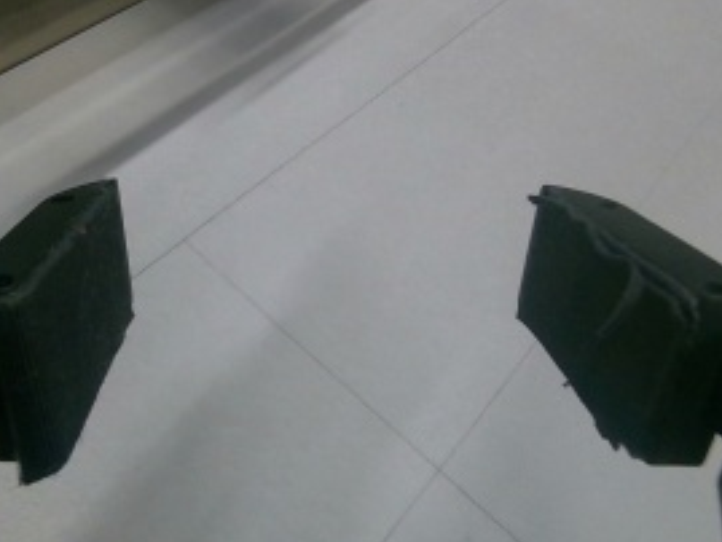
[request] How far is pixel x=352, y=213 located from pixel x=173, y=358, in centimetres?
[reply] 7.1 centimetres.
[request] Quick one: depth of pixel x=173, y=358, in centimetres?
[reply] 14.6 centimetres.
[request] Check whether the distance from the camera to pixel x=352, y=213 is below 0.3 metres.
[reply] Yep.
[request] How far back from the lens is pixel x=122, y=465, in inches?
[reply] 5.1 inches.
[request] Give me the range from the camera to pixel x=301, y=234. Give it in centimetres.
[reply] 17.4 centimetres.
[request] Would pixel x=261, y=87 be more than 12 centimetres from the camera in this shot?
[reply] Yep.
